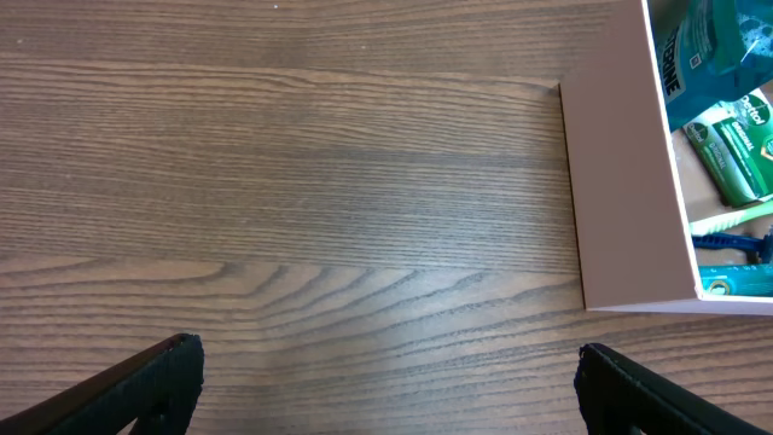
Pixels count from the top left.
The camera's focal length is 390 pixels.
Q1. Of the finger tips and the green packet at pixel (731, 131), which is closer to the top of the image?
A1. The green packet at pixel (731, 131)

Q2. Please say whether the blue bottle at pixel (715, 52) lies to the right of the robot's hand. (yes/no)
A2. Yes

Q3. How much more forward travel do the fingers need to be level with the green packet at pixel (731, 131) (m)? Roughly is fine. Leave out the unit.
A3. 0.21

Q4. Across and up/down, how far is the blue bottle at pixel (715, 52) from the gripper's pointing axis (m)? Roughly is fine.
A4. right by 0.16, up by 0.06

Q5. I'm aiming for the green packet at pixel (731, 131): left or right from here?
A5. right

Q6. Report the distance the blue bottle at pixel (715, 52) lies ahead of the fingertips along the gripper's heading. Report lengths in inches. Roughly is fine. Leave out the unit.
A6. 5

